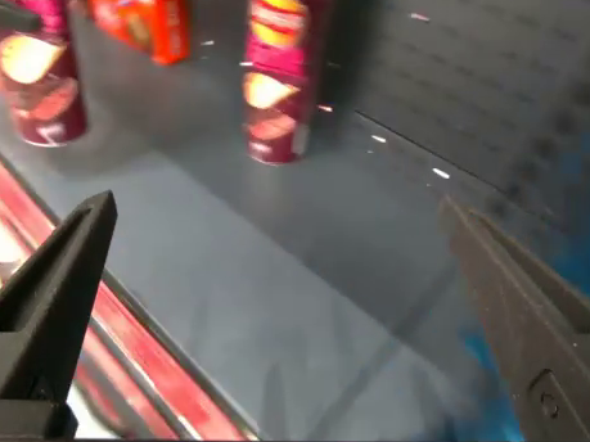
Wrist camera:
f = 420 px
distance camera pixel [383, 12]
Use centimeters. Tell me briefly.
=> From the lens, pixel [383, 12] is about 36.8 cm away.
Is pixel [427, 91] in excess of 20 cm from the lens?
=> yes
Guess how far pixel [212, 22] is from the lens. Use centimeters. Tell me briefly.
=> The camera sees pixel [212, 22] at a depth of 51.8 cm.
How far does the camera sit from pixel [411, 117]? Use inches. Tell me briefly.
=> Pixel [411, 117] has a depth from the camera of 16.1 in.
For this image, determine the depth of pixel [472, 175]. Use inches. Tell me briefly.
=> In camera coordinates, pixel [472, 175] has a depth of 15.9 in.
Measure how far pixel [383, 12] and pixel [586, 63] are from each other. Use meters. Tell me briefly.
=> The segment joining pixel [383, 12] and pixel [586, 63] has a length of 0.154 m.
